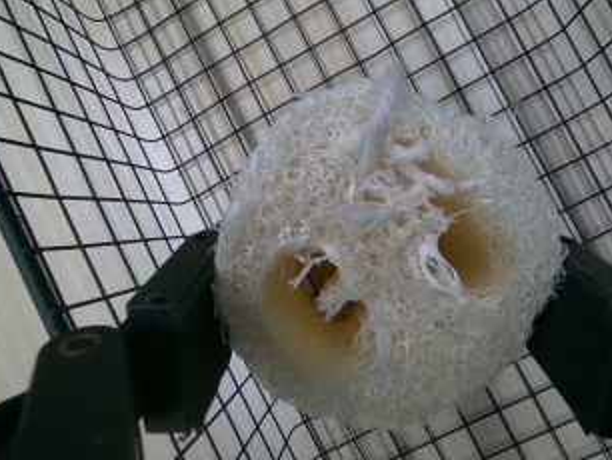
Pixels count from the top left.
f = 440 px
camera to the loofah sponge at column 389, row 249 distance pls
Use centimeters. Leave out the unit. 6.5
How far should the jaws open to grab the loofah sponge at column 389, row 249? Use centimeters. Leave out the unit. 5.4
